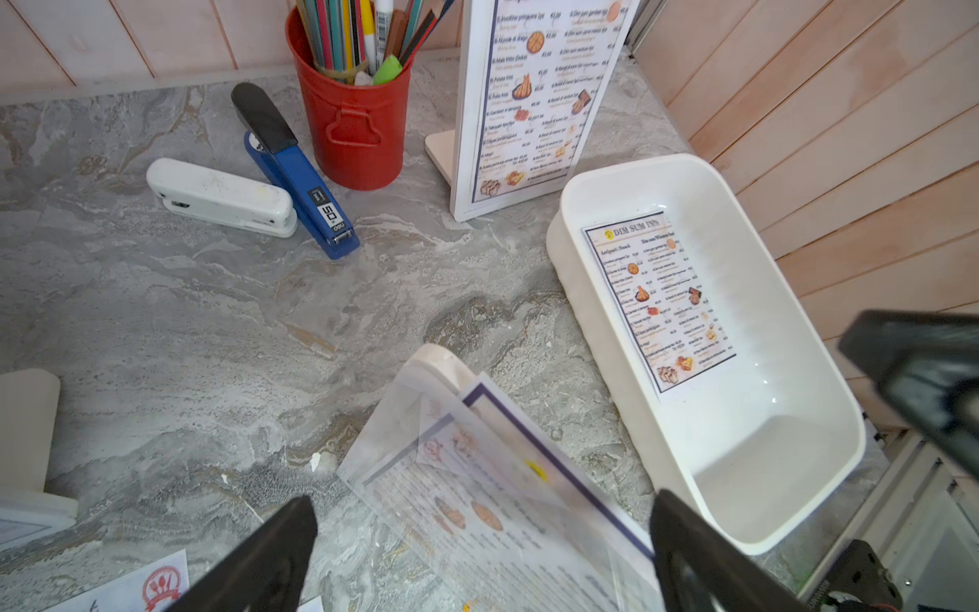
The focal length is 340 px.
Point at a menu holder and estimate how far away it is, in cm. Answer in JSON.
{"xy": [538, 49], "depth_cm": 27.0}
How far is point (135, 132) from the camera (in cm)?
31.0
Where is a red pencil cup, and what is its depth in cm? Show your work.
Position in the image: (355, 118)
Edge pixels: (305, 106), (409, 80)
Size in pixels = sqrt((409 - 305)**2 + (106 - 80)**2) = 107 px
Actual size ~ 8.8 cm
Depth = focal length * actual size / size in pixels = 340 * 8.8 / 107 = 28.0 cm
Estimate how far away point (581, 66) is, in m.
0.305
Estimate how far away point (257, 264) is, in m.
0.303
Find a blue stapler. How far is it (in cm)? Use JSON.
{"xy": [270, 141], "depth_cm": 28.7}
